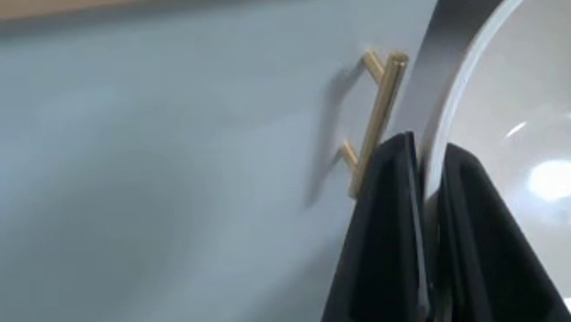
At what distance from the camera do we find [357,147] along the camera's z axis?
1.402 ft

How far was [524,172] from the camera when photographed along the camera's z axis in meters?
0.154

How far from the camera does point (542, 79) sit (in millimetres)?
143

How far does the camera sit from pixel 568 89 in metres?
0.148

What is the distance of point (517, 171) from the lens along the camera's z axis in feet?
0.501
